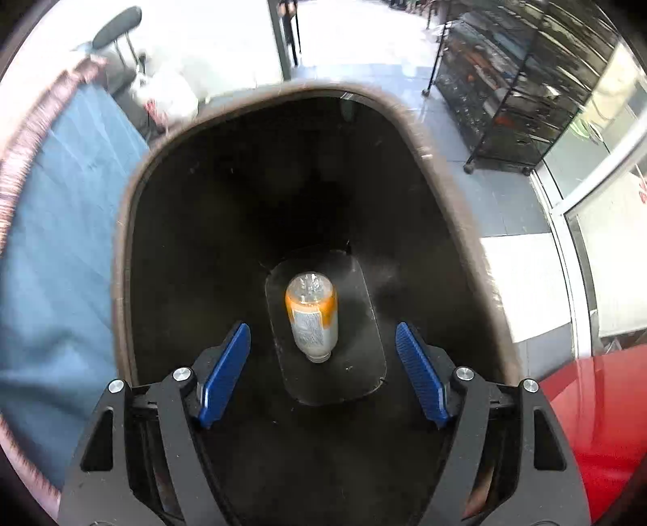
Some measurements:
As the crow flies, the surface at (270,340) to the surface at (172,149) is 12.3 in.
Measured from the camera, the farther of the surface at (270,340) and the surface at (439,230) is the surface at (270,340).
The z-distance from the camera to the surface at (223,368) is 3.1 in.
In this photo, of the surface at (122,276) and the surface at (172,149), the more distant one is the surface at (172,149).
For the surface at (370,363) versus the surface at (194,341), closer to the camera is the surface at (194,341).
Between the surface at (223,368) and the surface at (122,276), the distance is 4.0 in.
